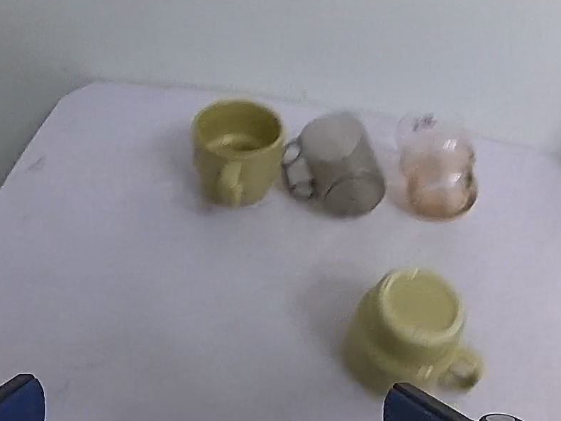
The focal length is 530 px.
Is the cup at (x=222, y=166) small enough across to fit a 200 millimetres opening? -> Yes.
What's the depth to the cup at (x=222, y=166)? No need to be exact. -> That's 471 millimetres.
